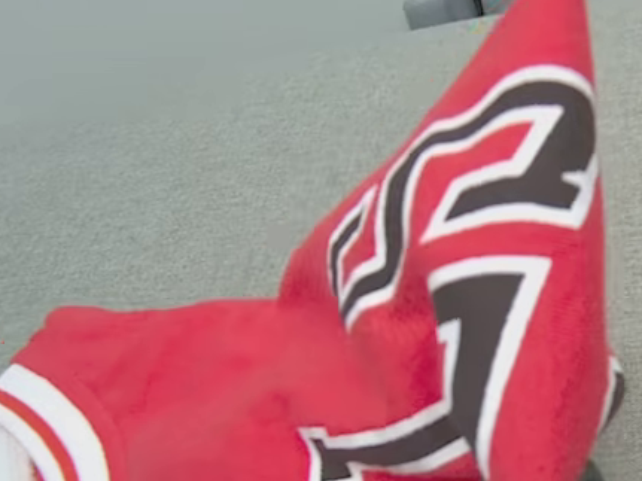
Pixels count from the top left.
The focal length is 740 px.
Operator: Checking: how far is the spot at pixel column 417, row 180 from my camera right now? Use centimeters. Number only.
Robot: 10.2
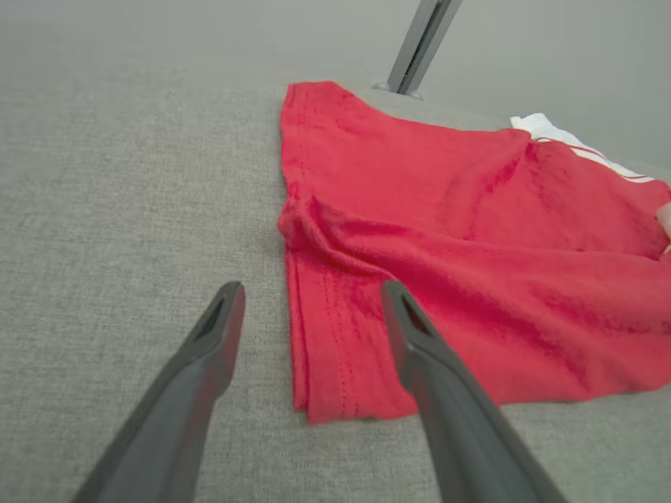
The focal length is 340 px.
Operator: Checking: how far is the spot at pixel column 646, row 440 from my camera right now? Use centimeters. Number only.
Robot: 16.4
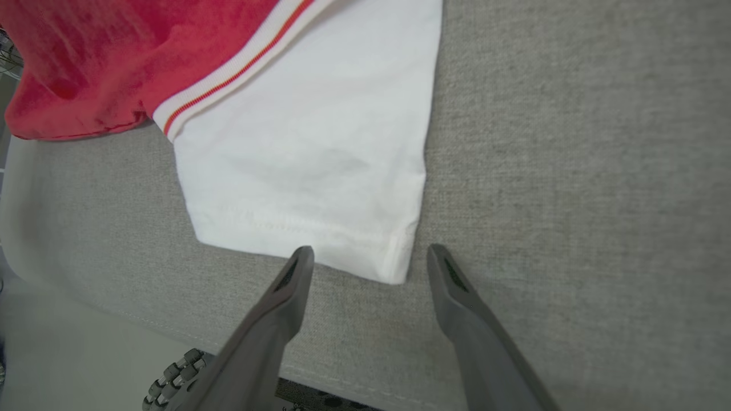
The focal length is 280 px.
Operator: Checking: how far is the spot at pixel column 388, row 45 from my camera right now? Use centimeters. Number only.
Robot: 10.2
